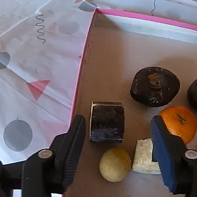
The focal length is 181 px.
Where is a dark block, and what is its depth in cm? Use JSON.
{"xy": [107, 126], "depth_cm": 13.0}
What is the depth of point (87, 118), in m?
0.16
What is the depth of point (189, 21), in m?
0.32
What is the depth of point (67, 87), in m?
0.18
